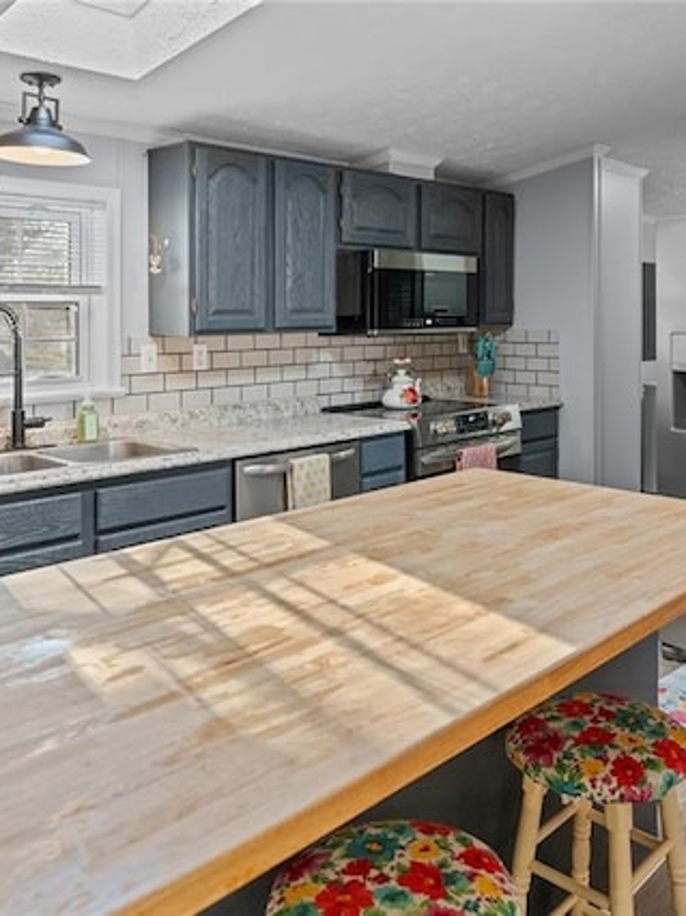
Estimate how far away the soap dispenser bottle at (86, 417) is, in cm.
363.3
